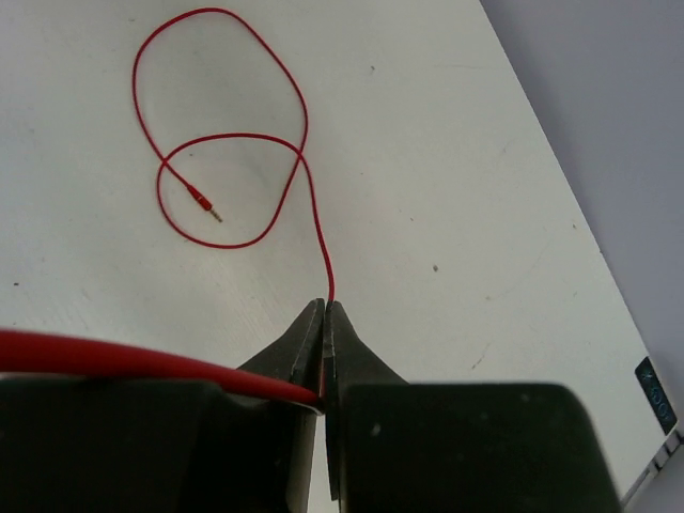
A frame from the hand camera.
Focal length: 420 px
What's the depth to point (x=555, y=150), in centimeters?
It's roughly 49.7 centimeters from the lens.
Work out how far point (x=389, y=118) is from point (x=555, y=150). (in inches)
Just about 8.9 inches.
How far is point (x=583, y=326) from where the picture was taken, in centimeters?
About 49.9 centimeters from the camera.
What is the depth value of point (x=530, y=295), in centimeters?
That's 47.0 centimeters.
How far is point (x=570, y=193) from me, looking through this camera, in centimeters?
Looks like 49.8 centimeters.
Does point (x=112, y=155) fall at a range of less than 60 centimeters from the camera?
yes
